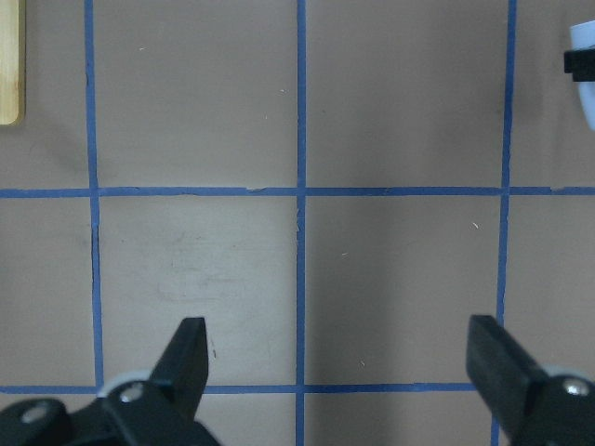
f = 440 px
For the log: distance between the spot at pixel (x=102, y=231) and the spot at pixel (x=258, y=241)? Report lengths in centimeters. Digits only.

18.2

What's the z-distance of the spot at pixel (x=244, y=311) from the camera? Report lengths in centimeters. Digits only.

51.6

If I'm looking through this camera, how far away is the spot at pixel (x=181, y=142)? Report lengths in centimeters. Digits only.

50.1

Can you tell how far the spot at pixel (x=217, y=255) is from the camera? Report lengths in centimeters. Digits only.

51.0

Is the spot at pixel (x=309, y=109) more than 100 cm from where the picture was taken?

no

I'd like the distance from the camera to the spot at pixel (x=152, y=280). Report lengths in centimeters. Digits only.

51.1

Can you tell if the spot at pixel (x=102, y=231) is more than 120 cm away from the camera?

no

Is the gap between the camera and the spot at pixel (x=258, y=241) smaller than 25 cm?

no

